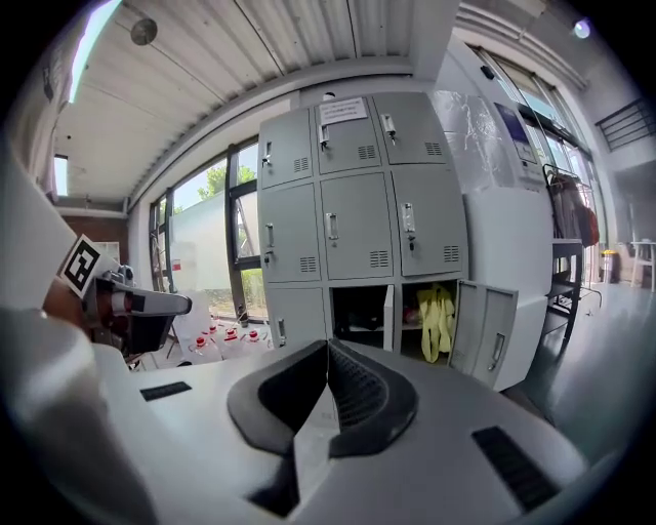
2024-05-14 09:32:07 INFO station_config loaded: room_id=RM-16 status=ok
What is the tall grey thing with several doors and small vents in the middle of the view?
It is a grey locker cabinet.

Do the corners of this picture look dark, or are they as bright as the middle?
The corners are dark, with a black rounded border around the wide-angle view.

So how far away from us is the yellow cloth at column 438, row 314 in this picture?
59.2 cm.

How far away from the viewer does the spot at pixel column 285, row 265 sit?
66.6 cm.

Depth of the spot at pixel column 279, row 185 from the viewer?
64.6 cm.

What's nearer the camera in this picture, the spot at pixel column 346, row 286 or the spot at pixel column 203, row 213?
The spot at pixel column 346, row 286.

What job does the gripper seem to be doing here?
It seems to be working at the lockers, perhaps opening or closing a door or handling something inside, though the exact task isn't clear.

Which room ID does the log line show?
The log line shows room ID RM-16.

